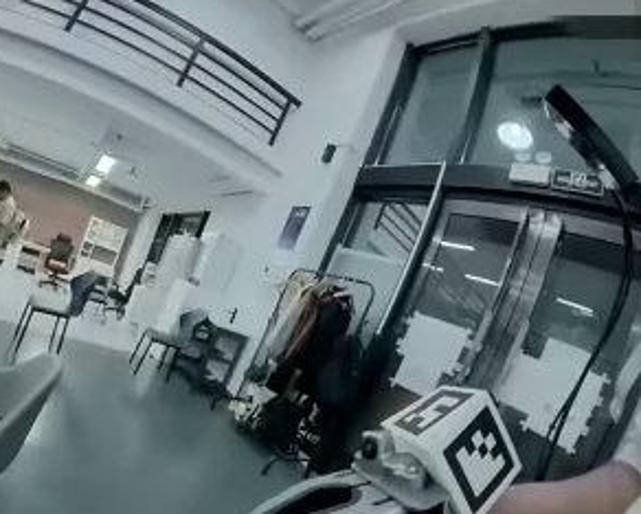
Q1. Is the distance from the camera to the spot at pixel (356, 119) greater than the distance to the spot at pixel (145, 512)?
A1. yes

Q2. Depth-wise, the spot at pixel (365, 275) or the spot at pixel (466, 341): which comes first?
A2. the spot at pixel (466, 341)

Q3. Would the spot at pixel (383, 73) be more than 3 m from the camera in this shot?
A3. yes

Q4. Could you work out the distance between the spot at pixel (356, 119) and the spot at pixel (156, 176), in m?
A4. 3.09 m

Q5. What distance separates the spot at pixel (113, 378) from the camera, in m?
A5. 2.30 m

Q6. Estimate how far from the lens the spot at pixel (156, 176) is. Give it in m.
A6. 4.81 m

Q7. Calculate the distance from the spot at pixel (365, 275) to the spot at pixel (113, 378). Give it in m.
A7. 2.40 m

